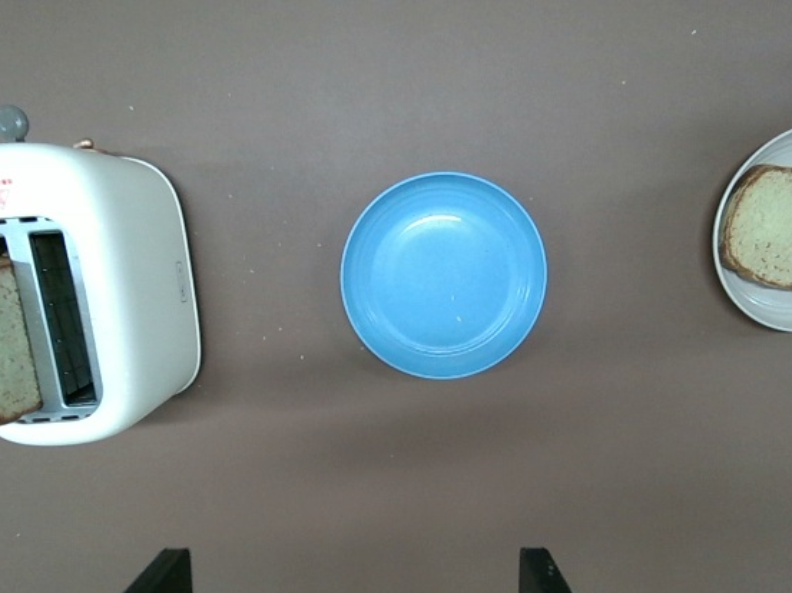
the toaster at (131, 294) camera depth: 41.2 cm
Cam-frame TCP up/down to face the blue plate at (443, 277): up
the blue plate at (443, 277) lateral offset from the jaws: right 5.9 cm
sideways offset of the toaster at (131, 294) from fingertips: left 18.6 cm
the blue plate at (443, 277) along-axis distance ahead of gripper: 39.4 cm
